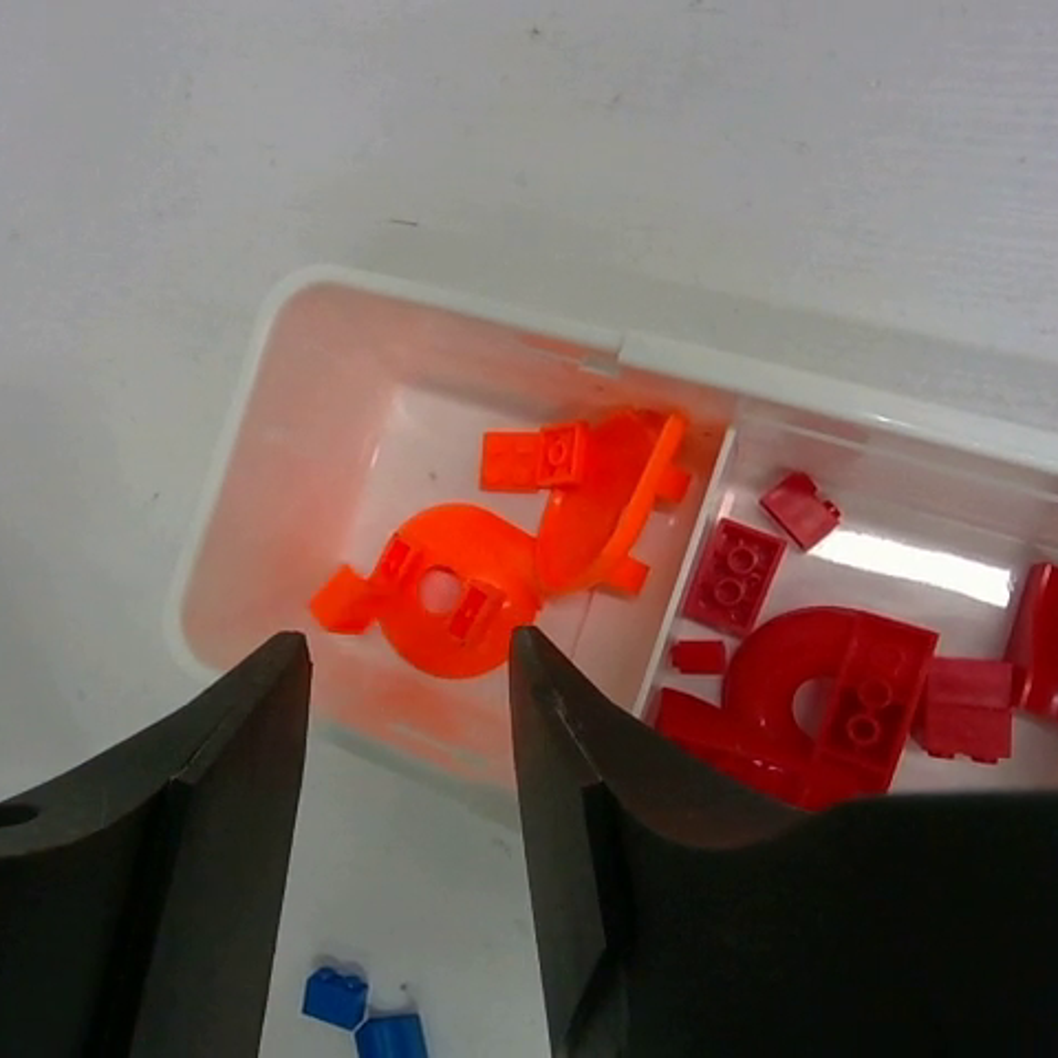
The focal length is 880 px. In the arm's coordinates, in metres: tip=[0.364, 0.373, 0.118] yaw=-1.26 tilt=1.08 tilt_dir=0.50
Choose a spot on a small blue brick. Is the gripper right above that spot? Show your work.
Small blue brick: at (333, 1001)
Going straight down, the gripper lands at: (534, 660)
Error right in the image ~ -0.059 m
Error up in the image ~ -0.091 m
Image right, in the arm's axes = (cos(yaw), sin(yaw)) = (cos(-1.26), sin(-1.26)) = (0.306, -0.952)
Image up, in the arm's axes = (-sin(yaw), cos(yaw)) = (0.952, 0.306)
Move = error right * image right + error up * image up = -0.059 * (0.306, -0.952) + (-0.091) * (0.952, 0.306) = (-0.105, 0.028) m
Goal = tip + move = (0.364, 0.373) + (-0.105, 0.028) = (0.259, 0.401) m
Length of the move = sqrt((-0.105)**2 + 0.028**2) = 0.109 m
Lined up (within 0.02 m)? 0.109 >= 0.02, so no
